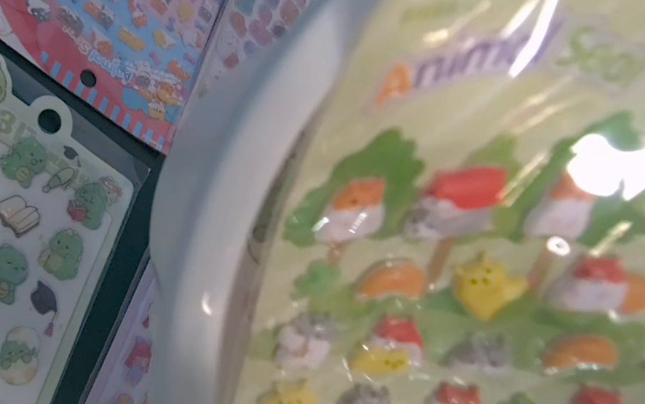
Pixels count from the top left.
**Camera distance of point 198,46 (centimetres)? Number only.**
23.8

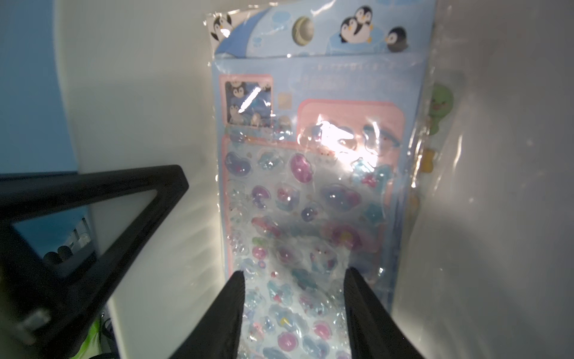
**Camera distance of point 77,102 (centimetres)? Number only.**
7.6

